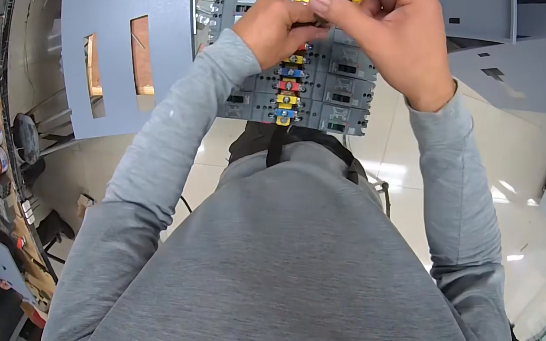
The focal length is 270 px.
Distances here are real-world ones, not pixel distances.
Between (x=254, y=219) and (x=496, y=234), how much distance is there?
0.26 metres

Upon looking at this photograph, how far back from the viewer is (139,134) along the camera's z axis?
271 millimetres

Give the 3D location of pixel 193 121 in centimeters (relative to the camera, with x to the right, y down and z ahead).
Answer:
(-8.5, -5.2, 27.1)

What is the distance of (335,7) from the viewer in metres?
0.17

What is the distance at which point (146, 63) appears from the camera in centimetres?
51.9

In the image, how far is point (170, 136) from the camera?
26.5 cm

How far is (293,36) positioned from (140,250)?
273 mm

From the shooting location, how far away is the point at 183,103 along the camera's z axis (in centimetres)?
25.9

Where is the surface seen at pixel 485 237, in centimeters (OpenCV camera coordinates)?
(22.3, 7.0, 21.0)

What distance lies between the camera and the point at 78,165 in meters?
1.23

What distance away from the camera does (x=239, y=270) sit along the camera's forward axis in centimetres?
18.9

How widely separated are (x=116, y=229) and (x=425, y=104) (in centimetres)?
29.5

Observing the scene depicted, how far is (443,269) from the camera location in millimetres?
243

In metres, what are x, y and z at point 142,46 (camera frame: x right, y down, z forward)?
(-0.298, -0.276, 0.502)

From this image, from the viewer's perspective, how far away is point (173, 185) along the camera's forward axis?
0.29 metres

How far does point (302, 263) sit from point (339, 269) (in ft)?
0.10
